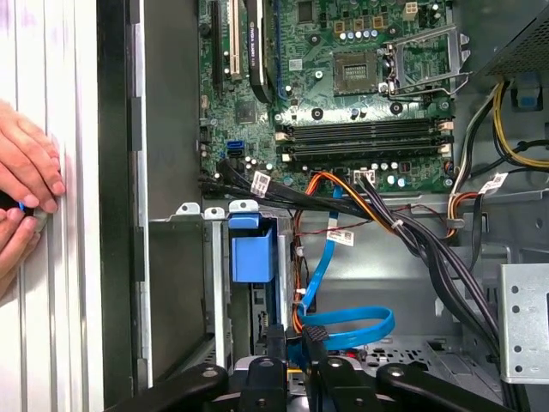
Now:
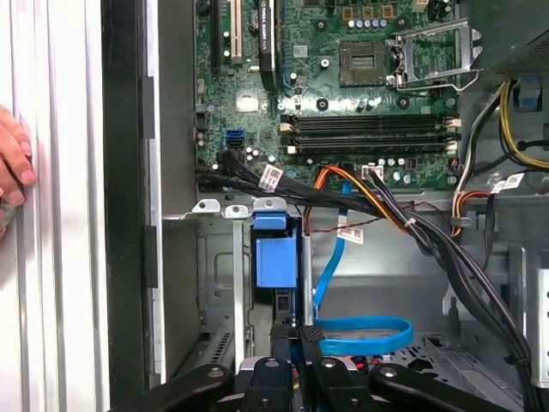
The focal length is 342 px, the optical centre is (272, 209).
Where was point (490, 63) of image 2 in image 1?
[477, 65]
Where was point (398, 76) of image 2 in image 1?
[390, 83]
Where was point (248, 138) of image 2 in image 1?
[248, 148]
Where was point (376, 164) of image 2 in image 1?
[368, 168]
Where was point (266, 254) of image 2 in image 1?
[240, 251]
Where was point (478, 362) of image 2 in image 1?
[476, 366]
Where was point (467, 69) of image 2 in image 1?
[457, 73]
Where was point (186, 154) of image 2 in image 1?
[190, 165]
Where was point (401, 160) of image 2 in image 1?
[394, 164]
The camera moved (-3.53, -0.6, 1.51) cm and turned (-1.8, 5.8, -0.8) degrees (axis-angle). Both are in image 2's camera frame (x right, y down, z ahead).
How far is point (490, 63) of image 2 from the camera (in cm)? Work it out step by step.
Match in image 1: (477, 65)
Lens distortion: small
Without the rotation = (477, 65) rotated by (1.8, -5.8, 0.8) degrees = (437, 63)
Parallax in x = 437 − 490 = -53 px
Pixels from centre = 437 − 272 = 165 px
Depth = (focal length × move right − pixels from centre × move ahead) ÷ parallax = (342 × (-3.53) − 165 × 1.51) ÷ (-53) = (-1207.26 − 249.15) ÷ (-53) = -1456.41 ÷ (-53) = 27.5 cm
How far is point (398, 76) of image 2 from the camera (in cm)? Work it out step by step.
Match in image 1: (390, 83)
Lens distortion: small
Without the rotation = (390, 83) rotated by (1.8, -5.8, 0.8) degrees = (355, 76)
Parallax in x = 355 − 398 = -43 px
Pixels from centre = 355 − 272 = 83 px
Depth = (focal length × move right − pixels from centre × move ahead) ÷ parallax = (342 × (-3.53) − 83 × 1.51) ÷ (-43) = (-1207.26 − 125.33) ÷ (-43) = -1332.59 ÷ (-43) = 31.0 cm
